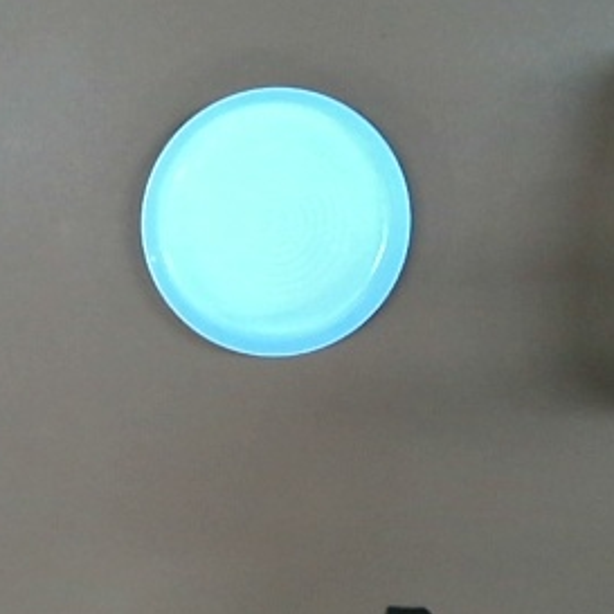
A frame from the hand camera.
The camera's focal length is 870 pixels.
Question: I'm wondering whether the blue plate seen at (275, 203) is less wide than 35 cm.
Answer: yes

